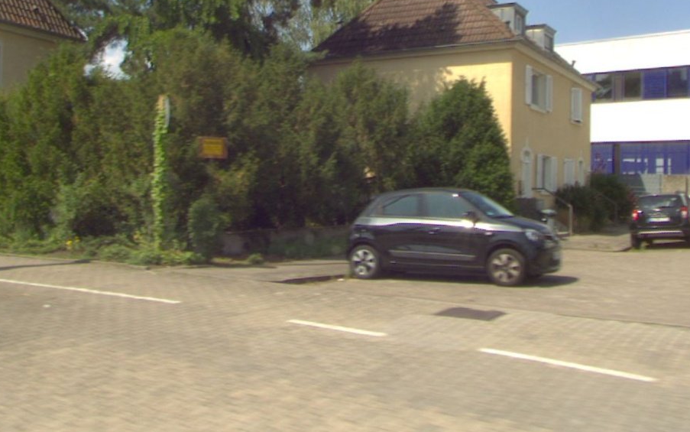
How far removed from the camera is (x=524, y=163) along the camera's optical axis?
26.4m

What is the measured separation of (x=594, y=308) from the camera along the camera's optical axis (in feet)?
32.1

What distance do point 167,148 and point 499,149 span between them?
44.1 feet

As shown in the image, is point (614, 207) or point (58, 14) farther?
point (614, 207)

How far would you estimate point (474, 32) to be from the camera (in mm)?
26339

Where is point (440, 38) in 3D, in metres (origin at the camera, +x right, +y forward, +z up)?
(3.38, 26.84, 6.10)

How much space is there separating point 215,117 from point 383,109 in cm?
701

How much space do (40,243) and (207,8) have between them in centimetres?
935

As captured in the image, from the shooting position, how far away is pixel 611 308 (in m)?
9.95

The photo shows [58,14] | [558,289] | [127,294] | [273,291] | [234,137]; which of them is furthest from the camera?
[58,14]

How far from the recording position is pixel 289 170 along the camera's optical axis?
17.5 meters

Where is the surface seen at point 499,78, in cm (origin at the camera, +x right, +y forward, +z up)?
(518, 2565, 450)

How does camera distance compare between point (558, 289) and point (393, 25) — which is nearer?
point (558, 289)

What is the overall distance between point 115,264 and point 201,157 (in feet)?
9.93

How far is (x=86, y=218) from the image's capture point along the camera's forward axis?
15.2 m

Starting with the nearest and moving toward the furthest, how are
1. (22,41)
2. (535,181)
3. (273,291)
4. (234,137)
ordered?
(273,291) < (234,137) < (22,41) < (535,181)

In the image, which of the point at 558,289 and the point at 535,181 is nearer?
the point at 558,289

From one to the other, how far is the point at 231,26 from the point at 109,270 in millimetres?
12124

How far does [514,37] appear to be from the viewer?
86.3ft

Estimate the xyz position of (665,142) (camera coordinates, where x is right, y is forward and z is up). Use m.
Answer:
(17.57, 42.76, 3.95)

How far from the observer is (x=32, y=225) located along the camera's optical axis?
16.0 m

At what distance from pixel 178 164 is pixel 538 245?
22.8ft

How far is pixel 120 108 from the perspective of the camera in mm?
14572
